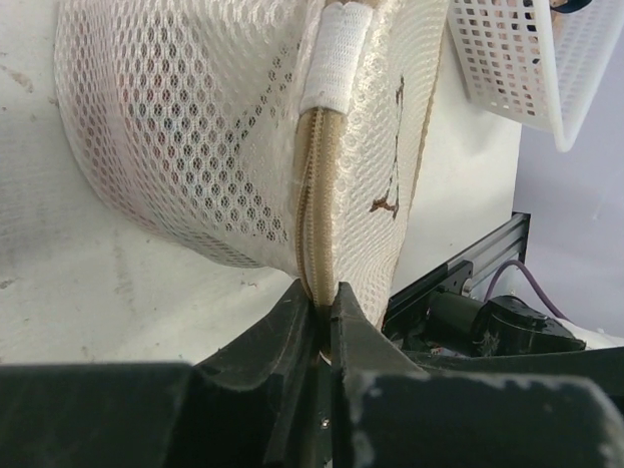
distance from camera to the spot at <591, 173> (meters)	0.60
the spot at <600, 372> vs the spot at <518, 345> nearer	spot at <600, 372>
the spot at <318, 23> range from camera (meters)	0.10
less depth (the spot at <54, 324> vs the spot at <319, 296>)	spot at <319, 296>
distance from the spot at <518, 345> to the spot at <600, 372> (meters)	0.23
